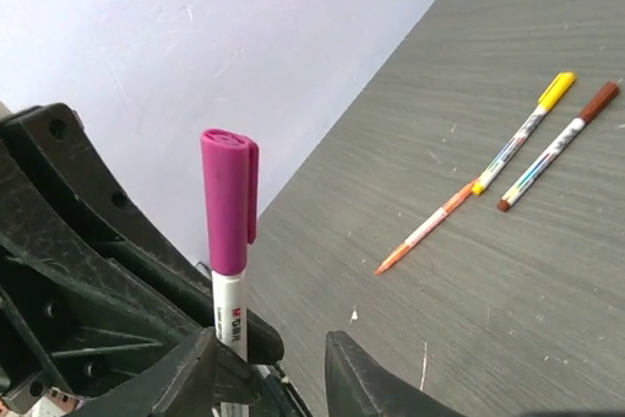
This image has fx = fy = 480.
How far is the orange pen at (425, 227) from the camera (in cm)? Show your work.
Actual size ~ 13.0 cm
Edge pixels: (376, 273), (474, 184)
Apparent size = sqrt((474 - 376)**2 + (273 - 184)**2) = 132 px
Depth = focal length * actual size / apparent size = 480 * 13.0 / 132 = 47.3 cm
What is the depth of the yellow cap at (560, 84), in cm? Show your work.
Actual size ~ 4.0 cm
Edge pixels: (543, 106), (571, 72)
Apparent size = sqrt((571 - 543)**2 + (106 - 72)**2) = 44 px
Depth = focal length * actual size / apparent size = 480 * 4.0 / 44 = 43.6 cm
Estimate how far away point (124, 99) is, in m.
0.689
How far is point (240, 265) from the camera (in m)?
0.140
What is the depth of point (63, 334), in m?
0.176
